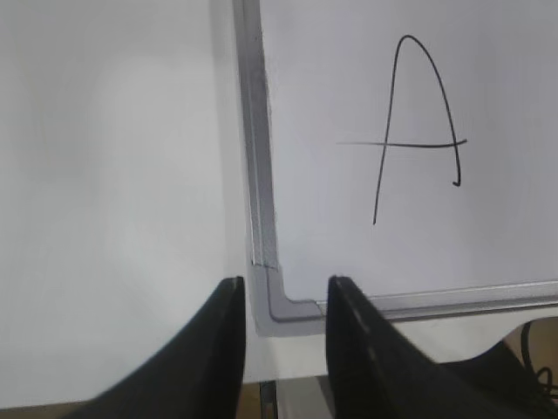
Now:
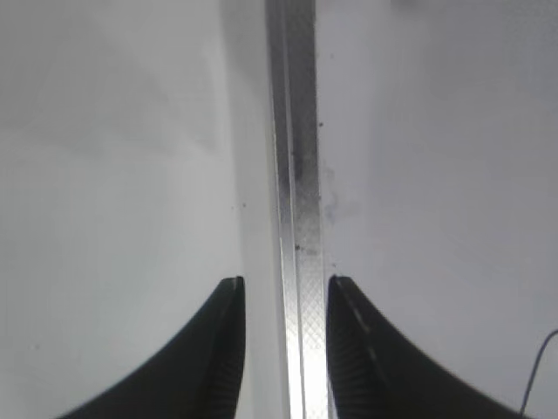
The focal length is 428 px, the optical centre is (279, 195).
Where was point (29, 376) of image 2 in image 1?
[71, 77]
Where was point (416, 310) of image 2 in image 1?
[320, 36]
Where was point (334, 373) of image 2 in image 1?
on the gripper
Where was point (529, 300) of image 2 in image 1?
[387, 29]
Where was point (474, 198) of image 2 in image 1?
out of view
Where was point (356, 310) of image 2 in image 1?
on the gripper
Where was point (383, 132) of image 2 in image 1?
out of view
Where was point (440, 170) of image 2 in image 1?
out of view
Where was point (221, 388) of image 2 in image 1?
on the gripper
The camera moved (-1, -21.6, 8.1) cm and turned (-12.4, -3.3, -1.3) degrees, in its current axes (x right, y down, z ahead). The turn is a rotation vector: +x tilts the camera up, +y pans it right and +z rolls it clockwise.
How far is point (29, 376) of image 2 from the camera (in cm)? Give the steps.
Match in image 1: (71, 77)
Lens distortion: small
Corrected for the turn = (71, 77) rotated by (12.4, 3.3, 1.3) degrees = (88, -31)
Parallax in y = -31 - 376 = -407 px
Pixels from centre = -31 - 195 = -226 px
Depth = (focal length * move down - pixels from centre * move ahead) / parallax = (428 * (-21.6) - (-226) * 8.1) / (-407) = (-9244.8 - (-1830.6)) / (-407) = -7414.2 / (-407) = 18.2 cm
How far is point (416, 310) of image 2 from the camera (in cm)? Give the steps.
Match in image 1: (320, 36)
Lens distortion: small
Corrected for the turn = (320, 36) rotated by (12.4, 3.3, 1.3) degrees = (357, -81)
Parallax in y = -81 - 310 = -391 px
Pixels from centre = -81 - 195 = -276 px
Depth = (focal length * move down - pixels from centre * move ahead) / parallax = (428 * (-21.6) - (-276) * 8.1) / (-391) = (-9244.8 - (-2235.6)) / (-391) = -7009.2 / (-391) = 17.9 cm
